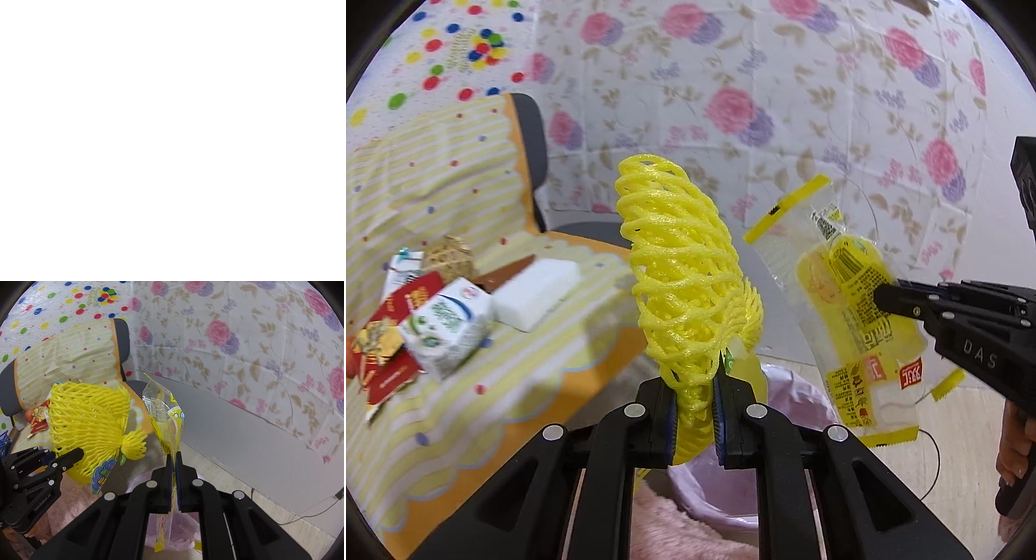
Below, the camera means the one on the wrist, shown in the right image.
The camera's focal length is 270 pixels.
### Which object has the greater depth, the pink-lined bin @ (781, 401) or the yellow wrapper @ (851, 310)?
pink-lined bin

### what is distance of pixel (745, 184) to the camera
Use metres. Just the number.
0.546

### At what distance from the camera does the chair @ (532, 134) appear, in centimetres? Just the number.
41.0

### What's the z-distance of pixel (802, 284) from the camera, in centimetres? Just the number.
20.4

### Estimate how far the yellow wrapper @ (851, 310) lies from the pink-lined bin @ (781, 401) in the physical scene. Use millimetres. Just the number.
312

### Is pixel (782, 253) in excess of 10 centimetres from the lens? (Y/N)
Y

